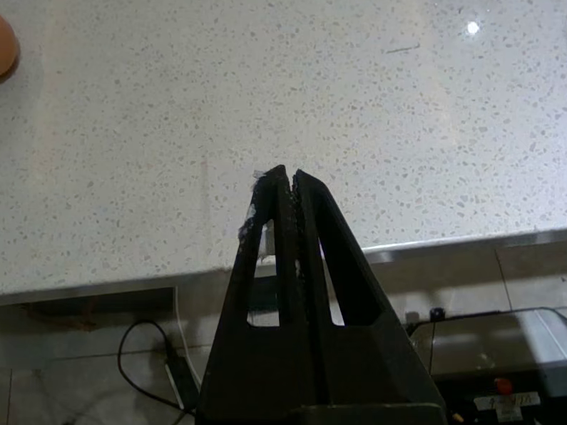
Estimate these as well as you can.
Depth of pixel (105, 29) from the viewer?
Answer: roughly 38.3 cm
Looking at this photo, what's the depth of pixel (237, 155)?
Answer: roughly 34.1 cm
distance from pixel (299, 127) to pixel (22, 153)?
Answer: roughly 22.1 cm
